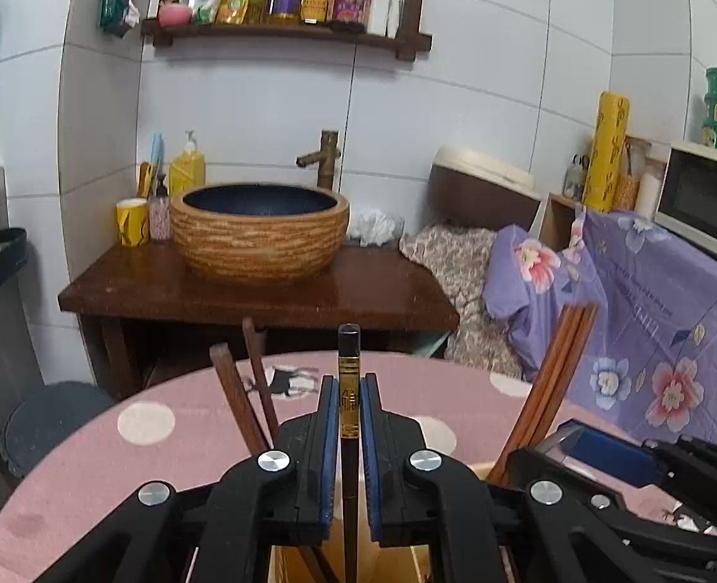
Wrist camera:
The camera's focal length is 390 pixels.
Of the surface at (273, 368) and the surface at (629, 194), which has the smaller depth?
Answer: surface at (273, 368)
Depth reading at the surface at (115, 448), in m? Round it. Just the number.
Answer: 0.33
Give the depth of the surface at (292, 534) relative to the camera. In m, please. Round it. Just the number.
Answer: 0.07
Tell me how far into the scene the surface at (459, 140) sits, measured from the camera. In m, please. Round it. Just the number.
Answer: 1.05
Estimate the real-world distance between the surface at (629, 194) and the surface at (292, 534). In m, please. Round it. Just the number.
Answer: 1.21
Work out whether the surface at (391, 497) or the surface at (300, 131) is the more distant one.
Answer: surface at (300, 131)
